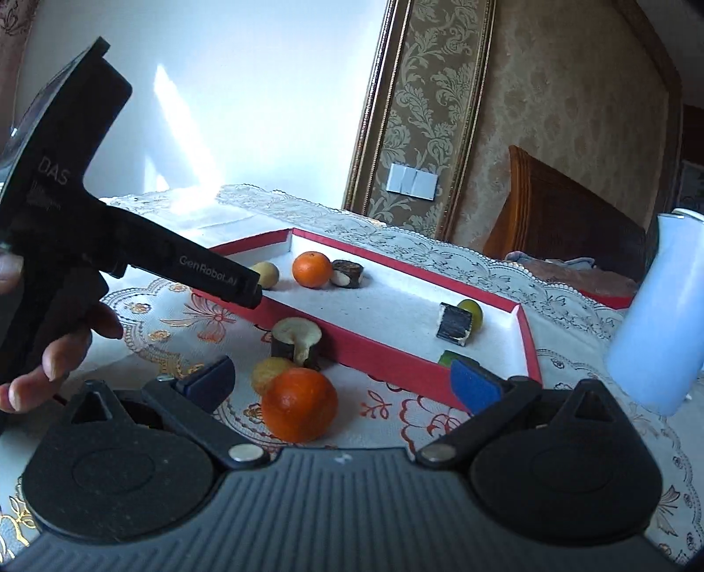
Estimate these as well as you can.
How far from the loose orange at (299, 405) is the surface at (139, 232) (cm)? Tell me briefly.
Answer:
11.5 centimetres
Who's closer to the camera, the loose orange at (299, 405) or the red tray at (396, 374)? Answer in a sentence.
Answer:
The loose orange is nearer.
Is the surface at (550, 105) set back farther from the camera than the surface at (258, 41)? (Y/N)
Answer:
Y
I'm trying to figure out if the surface at (148, 333) or the surface at (607, 188) is closer to the camera. Which? Answer in a sentence.
Answer:
The surface at (148, 333) is nearer.
Determine whether the surface at (183, 291) is located at a distance greater than 70 centimetres from the camera. (Y/N)
Answer:
N
What distance separates the surface at (367, 521) from the camera (cm)? Tell me briefly.
Answer:
4.0 centimetres or so.
how far between the surface at (550, 105) and the surface at (367, 521)
I need it in cm. Tell me briefly.
Answer:
Best guess: 160.3 centimetres.
Depth of the surface at (139, 232) from the viewer (cm)? Tell me briefly.
Answer:
11.5 centimetres or so.
